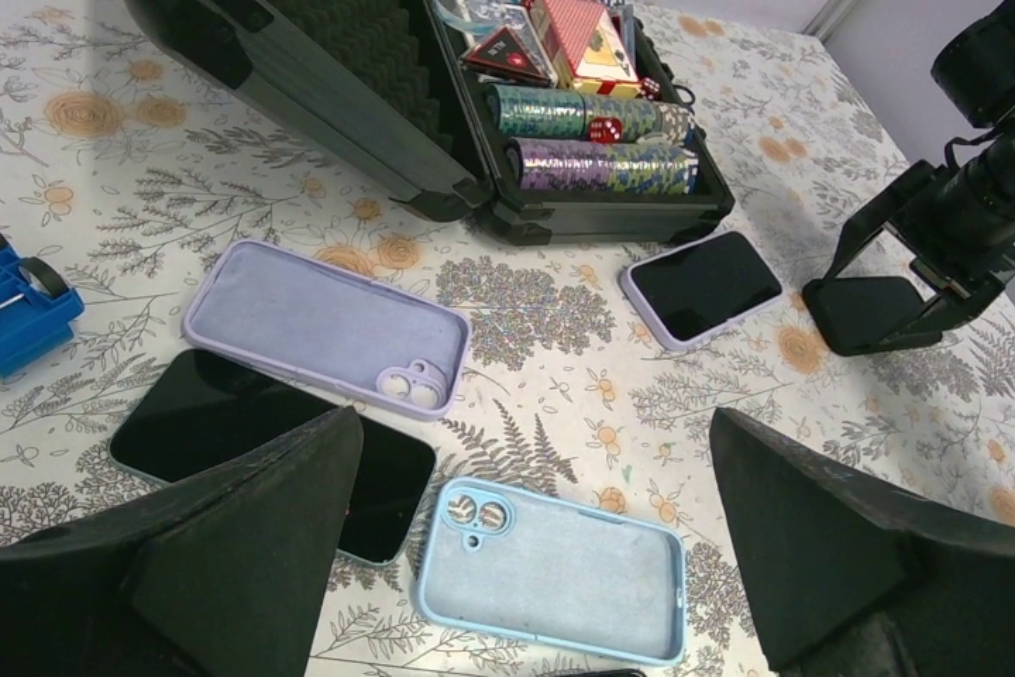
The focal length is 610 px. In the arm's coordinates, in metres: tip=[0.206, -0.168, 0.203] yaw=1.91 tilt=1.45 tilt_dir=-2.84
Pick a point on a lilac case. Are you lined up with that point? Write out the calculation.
Lilac case: pixel (292, 316)
Going straight down, the gripper lands at: (392, 579)
Error right in the image ≈ -0.077 m
Error up in the image ≈ 0.137 m
Image right, in the arm's axes = (cos(yaw), sin(yaw)) = (cos(1.91), sin(1.91)) = (-0.333, 0.943)
Image up, in the arm's axes = (-sin(yaw), cos(yaw)) = (-0.943, -0.333)
Move = error right · image right + error up · image up = -0.077 · (-0.333, 0.943) + 0.137 · (-0.943, -0.333) = (-0.104, -0.118) m
New position = tip + move = (0.206, -0.168) + (-0.104, -0.118) = (0.102, -0.286) m
Length of the move = √((-0.104)² + (-0.118)²) = 0.157 m
Lined up (within 0.02 m)? 0.157 ≥ 0.02, so no
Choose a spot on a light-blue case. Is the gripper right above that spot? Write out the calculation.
Light-blue case: pixel (554, 571)
Going straight down, the gripper lands at: (392, 579)
Error right in the image ≈ 0.087 m
Error up in the image ≈ 0.010 m
Image right, in the arm's axes = (cos(yaw), sin(yaw)) = (cos(1.91), sin(1.91)) = (-0.333, 0.943)
Image up, in the arm's axes = (-sin(yaw), cos(yaw)) = (-0.943, -0.333)
Move = error right · image right + error up · image up = 0.087 · (-0.333, 0.943) + 0.010 · (-0.943, -0.333) = (-0.038, 0.079) m
New position = tip + move = (0.206, -0.168) + (-0.038, 0.079) = (0.168, -0.089) m
Length of the move = √((-0.038)² + 0.079²) = 0.088 m
Lined up (within 0.02 m)? 0.088 ≥ 0.02, so no
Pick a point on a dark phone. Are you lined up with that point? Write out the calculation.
Dark phone: pixel (712, 281)
Going straight down, the gripper lands at: (392, 579)
Error right in the image ≈ 0.222 m
Error up in the image ≈ 0.244 m
Image right, in the arm's axes = (cos(yaw), sin(yaw)) = (cos(1.91), sin(1.91)) = (-0.333, 0.943)
Image up, in the arm's axes = (-sin(yaw), cos(yaw)) = (-0.943, -0.333)
Move = error right · image right + error up · image up = 0.222 · (-0.333, 0.943) + 0.244 · (-0.943, -0.333) = (-0.304, 0.128) m
New position = tip + move = (0.206, -0.168) + (-0.304, 0.128) = (-0.098, -0.040) m
Length of the move = √((-0.304)² + 0.128²) = 0.330 m
Lined up (within 0.02 m)? 0.330 ≥ 0.02, so no
